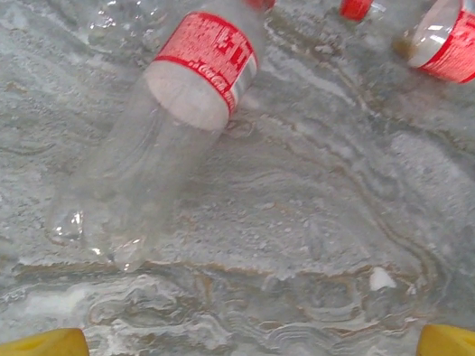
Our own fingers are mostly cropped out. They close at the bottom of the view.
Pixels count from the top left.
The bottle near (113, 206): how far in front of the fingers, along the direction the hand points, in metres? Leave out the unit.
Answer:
0.129
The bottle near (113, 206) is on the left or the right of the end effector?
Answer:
left
